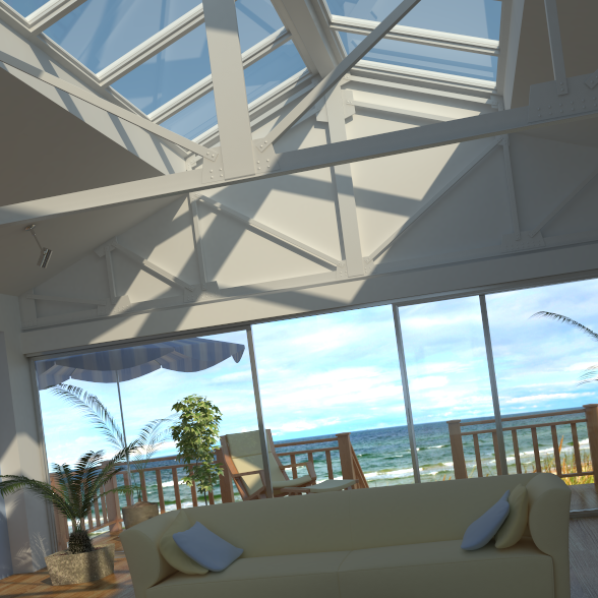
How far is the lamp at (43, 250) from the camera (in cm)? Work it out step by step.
Opposite edges: (30, 224), (46, 267)
Real size ≈ 36.5 cm
Size in pixels = √((46 − 30)² + (267 − 224)²) = 46 px
Focal length ≈ 900 px
Depth = focal length × real size / size in pixels = 900 × 36.5 / 46 = 714.1 cm
